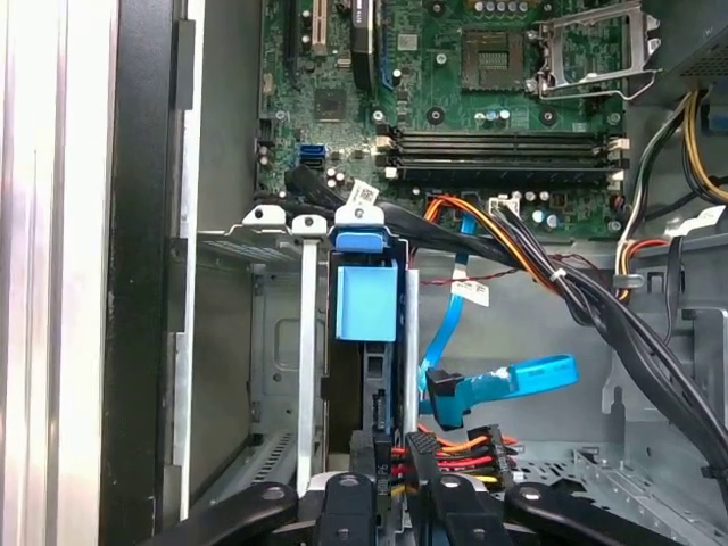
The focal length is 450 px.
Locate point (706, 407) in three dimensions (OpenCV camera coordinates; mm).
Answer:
(145, 54, 187)

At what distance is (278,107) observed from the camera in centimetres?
30.6

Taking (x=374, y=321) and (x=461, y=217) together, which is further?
(x=461, y=217)

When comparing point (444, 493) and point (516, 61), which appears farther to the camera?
point (516, 61)

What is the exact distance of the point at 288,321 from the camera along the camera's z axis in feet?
1.034

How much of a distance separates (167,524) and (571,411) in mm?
264

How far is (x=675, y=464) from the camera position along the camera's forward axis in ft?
0.811

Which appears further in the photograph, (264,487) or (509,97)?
(509,97)

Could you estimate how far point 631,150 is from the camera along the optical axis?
30.4 centimetres

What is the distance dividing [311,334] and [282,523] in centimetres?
7.3

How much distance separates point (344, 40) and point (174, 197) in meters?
0.211

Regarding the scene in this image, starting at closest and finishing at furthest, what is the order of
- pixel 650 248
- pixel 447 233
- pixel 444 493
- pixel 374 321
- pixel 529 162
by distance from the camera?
pixel 444 493, pixel 374 321, pixel 447 233, pixel 650 248, pixel 529 162

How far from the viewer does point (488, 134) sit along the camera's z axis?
29.3cm

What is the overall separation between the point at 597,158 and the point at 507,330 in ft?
0.416

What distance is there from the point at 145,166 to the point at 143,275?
36mm

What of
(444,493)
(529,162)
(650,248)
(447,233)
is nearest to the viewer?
(444,493)

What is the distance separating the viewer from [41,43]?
0.337 meters

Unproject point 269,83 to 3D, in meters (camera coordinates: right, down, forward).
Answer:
(-0.062, -0.130, 0.301)

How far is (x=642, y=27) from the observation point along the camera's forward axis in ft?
0.902

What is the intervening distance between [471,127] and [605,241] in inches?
4.61

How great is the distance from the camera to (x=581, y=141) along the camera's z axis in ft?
0.953

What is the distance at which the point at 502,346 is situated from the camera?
12.30 inches

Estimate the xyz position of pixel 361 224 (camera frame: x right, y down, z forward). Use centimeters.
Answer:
(0.0, -1.9, 16.0)
